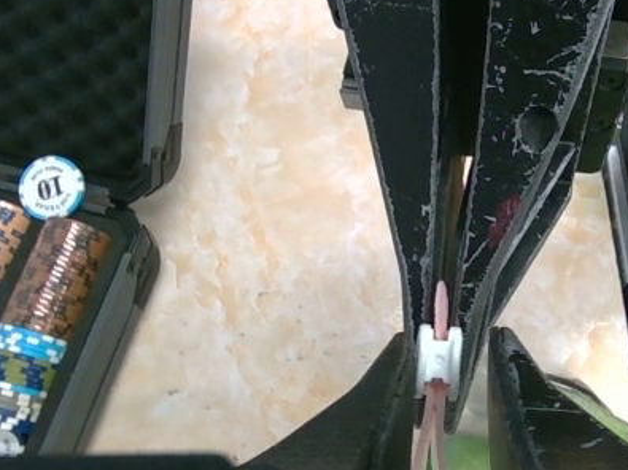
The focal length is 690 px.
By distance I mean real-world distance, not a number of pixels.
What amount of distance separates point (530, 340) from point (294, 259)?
0.558 ft

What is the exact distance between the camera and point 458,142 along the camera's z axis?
14.2 centimetres

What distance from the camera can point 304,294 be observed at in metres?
0.475

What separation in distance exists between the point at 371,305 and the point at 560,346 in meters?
0.131

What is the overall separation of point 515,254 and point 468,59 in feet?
0.227

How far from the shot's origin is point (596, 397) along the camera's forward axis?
1.378ft

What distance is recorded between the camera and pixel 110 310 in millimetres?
440

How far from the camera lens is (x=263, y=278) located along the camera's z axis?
483 mm

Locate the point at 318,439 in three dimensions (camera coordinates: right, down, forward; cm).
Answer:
(0.1, 2.6, 8.8)

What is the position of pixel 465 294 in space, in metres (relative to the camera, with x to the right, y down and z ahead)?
(0.034, 0.013, 0.149)

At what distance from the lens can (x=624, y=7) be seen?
0.147 m

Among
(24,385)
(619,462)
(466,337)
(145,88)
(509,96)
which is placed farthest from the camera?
(145,88)

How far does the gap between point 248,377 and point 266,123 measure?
0.188 metres

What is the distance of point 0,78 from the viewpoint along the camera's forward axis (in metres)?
0.481

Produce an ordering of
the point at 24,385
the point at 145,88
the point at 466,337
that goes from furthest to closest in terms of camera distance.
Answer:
the point at 145,88 > the point at 24,385 > the point at 466,337

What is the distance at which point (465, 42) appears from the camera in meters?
0.130

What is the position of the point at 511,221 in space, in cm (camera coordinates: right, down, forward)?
(4.1, -0.3, 14.0)

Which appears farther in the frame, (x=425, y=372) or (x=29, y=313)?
(x=29, y=313)

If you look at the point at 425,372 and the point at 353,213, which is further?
the point at 353,213

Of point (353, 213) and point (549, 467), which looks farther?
point (353, 213)

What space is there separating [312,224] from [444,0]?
37.4 cm

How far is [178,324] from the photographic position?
480 mm

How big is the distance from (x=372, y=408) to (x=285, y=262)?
0.387m
